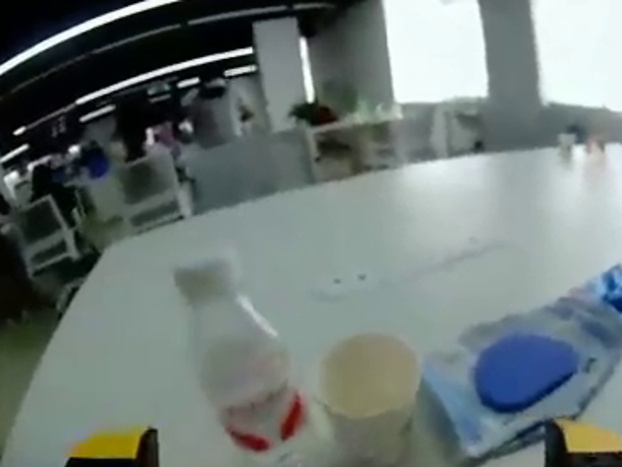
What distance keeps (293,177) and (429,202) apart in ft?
2.223

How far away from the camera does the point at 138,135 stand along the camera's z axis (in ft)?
8.198

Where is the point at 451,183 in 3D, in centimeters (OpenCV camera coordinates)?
(34.5, -13.0, 83.7)

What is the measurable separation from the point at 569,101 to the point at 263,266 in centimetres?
265.5

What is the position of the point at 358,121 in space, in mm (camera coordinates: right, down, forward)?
(433, -1059, 3236)

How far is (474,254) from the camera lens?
1.582 ft

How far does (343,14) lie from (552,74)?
3.808m

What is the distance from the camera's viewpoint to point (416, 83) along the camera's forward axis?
151.53 inches

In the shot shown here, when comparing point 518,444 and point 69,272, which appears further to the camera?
point 69,272

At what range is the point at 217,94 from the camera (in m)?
2.456

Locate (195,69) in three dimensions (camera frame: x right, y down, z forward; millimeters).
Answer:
(-1933, -2753, 5294)

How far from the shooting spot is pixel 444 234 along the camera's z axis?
56.8 cm

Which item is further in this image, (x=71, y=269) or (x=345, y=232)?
(x=71, y=269)

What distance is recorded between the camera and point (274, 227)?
0.745 metres

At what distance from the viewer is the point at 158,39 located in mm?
4612

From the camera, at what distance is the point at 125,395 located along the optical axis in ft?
1.073

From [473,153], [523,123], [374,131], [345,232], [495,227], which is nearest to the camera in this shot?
[495,227]

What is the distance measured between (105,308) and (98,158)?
3299mm

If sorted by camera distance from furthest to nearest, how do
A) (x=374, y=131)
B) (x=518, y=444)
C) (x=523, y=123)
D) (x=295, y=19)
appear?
(x=295, y=19), (x=374, y=131), (x=523, y=123), (x=518, y=444)

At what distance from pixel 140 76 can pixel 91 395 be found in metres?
6.000

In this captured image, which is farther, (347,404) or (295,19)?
(295,19)

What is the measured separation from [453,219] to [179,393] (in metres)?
0.533

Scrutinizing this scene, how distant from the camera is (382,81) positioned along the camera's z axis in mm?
4513
